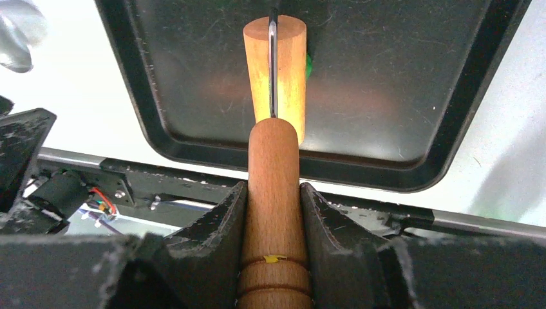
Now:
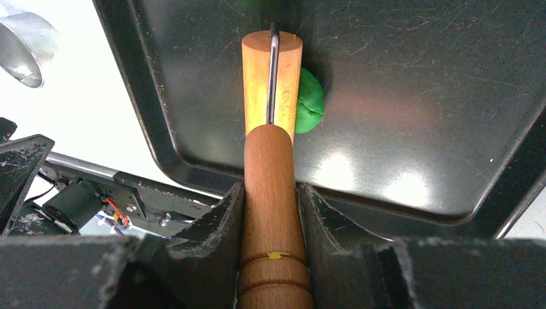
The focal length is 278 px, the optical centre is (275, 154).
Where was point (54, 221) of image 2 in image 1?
[42, 210]
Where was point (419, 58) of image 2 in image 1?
[372, 25]
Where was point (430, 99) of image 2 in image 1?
[383, 59]
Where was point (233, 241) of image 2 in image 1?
on the gripper
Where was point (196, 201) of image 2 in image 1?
[185, 179]
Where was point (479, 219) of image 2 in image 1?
[429, 160]
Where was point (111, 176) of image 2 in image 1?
[97, 164]
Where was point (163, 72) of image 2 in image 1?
[153, 52]
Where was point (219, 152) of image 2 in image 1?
[208, 127]
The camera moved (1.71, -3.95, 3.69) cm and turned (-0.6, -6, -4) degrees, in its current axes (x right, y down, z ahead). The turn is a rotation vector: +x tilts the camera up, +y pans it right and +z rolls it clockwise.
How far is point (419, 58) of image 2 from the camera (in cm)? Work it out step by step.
Same point in image 1: (372, 25)
Lens distortion: small
With the camera's turn undone = (372, 25) rotated by (0.6, 6, 4) degrees = (416, 24)
Parallax in y = 24 - 58 = -34 px
Pixels from centre = 24 - 154 = -130 px
Depth = (focal length · move down - pixels from centre · move ahead) / parallax = (278 · (-3.95) - (-130) · 3.69) / (-34) = (-1098.1 - (-479.7)) / (-34) = -618.4 / (-34) = 18.2 cm
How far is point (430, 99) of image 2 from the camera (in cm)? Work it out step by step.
Same point in image 1: (383, 59)
Lens distortion: small
With the camera's turn undone = (383, 59) rotated by (0.6, 6, 4) degrees = (425, 60)
Parallax in y = 60 - 99 = -39 px
Pixels from centre = 60 - 154 = -94 px
Depth = (focal length · move down - pixels from centre · move ahead) / parallax = (278 · (-3.95) - (-94) · 3.69) / (-39) = (-1098.1 - (-346.86)) / (-39) = -751.24 / (-39) = 19.3 cm
